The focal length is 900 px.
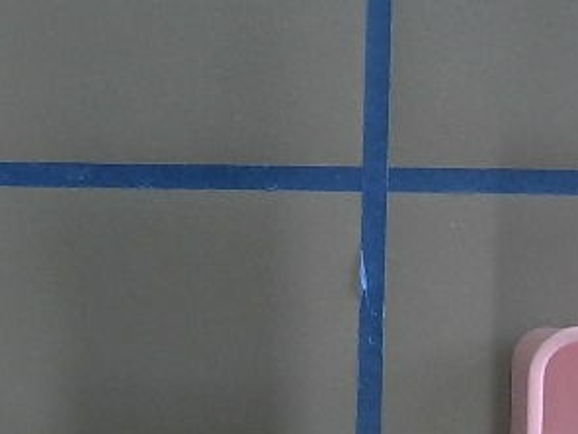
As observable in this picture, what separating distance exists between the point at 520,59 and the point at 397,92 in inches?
1.99

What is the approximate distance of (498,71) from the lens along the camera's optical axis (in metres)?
0.36

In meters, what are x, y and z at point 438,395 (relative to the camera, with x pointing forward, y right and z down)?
(0.355, 0.059, 0.071)

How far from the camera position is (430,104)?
359 millimetres

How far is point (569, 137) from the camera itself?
352 mm

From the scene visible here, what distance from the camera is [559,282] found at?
35.1 cm

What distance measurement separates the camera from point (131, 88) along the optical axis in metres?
0.37

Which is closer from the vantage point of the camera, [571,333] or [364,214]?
[571,333]

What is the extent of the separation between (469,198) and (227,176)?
0.10 metres

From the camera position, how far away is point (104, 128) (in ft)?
1.23

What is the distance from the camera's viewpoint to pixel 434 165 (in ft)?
1.18

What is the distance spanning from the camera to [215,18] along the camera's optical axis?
0.37 meters

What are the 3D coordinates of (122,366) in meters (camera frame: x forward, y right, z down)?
(0.371, -0.068, 0.061)

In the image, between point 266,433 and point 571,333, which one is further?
point 266,433

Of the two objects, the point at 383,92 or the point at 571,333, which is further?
the point at 383,92

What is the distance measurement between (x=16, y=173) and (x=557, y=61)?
224 millimetres

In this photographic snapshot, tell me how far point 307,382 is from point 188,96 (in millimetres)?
125

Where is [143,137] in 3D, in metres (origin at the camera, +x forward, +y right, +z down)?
(0.372, -0.059, -0.032)

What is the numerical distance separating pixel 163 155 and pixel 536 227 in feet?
0.50

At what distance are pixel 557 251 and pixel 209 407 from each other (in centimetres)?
15.3

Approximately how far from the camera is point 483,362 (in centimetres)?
35.4
